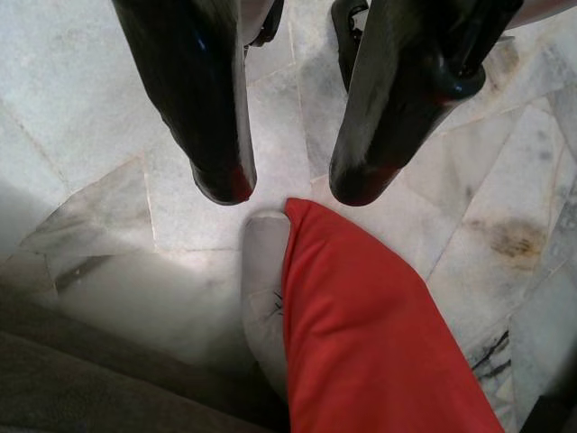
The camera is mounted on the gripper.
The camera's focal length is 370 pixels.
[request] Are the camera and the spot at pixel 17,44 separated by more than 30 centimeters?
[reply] yes
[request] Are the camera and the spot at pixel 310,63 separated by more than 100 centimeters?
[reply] no
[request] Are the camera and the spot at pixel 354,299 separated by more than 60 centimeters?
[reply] no
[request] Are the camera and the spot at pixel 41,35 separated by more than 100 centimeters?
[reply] no
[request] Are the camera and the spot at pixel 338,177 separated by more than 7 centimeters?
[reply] yes
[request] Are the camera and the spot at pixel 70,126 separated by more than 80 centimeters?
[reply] no
